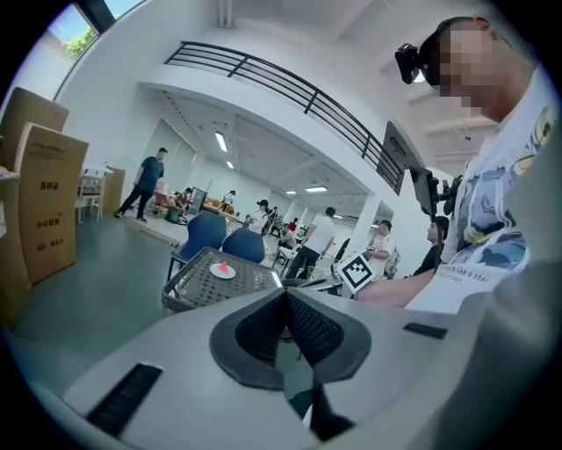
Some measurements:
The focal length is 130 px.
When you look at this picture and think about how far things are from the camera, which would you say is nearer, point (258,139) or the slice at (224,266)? the slice at (224,266)
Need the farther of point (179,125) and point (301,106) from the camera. point (179,125)
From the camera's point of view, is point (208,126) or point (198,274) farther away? point (208,126)
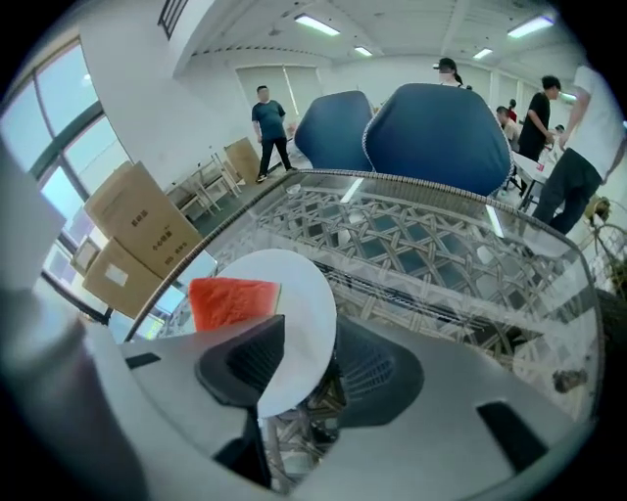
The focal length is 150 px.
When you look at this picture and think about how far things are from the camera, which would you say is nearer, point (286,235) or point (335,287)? point (335,287)
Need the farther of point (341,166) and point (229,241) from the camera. point (341,166)
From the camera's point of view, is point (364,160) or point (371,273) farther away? point (364,160)
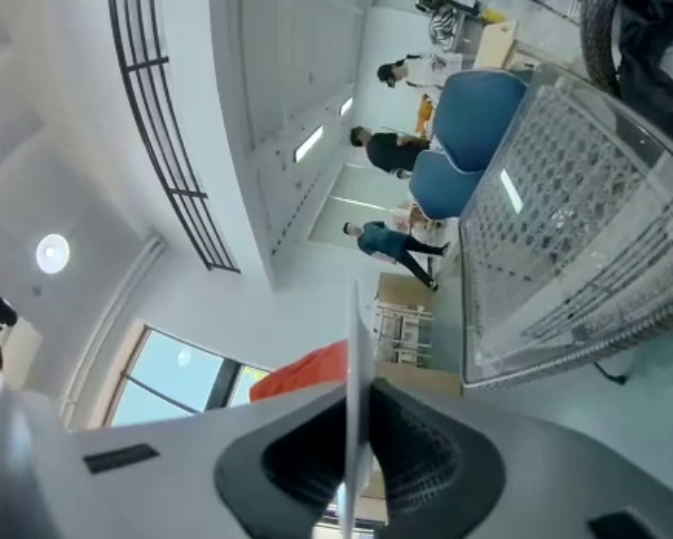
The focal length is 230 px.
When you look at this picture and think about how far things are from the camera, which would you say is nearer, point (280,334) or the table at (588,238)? the table at (588,238)
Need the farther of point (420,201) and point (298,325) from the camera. point (298,325)
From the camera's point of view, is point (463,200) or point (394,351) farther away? point (394,351)
